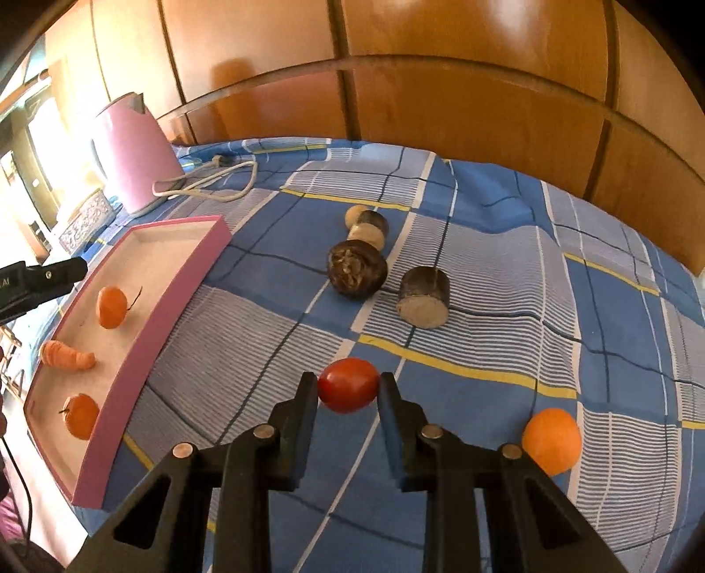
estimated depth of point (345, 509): 11.0 cm
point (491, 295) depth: 18.7 cm
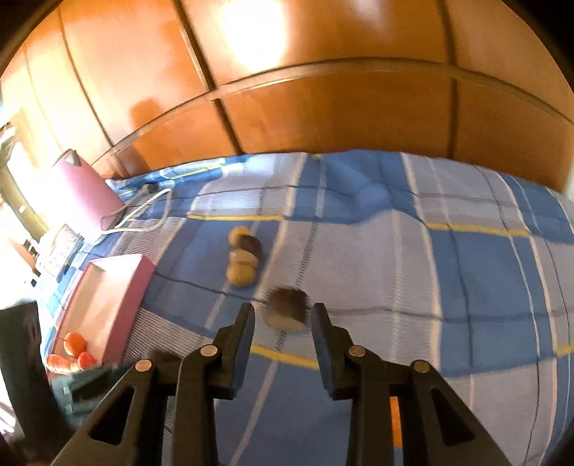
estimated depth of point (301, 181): 28.5 cm
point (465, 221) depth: 19.0 cm
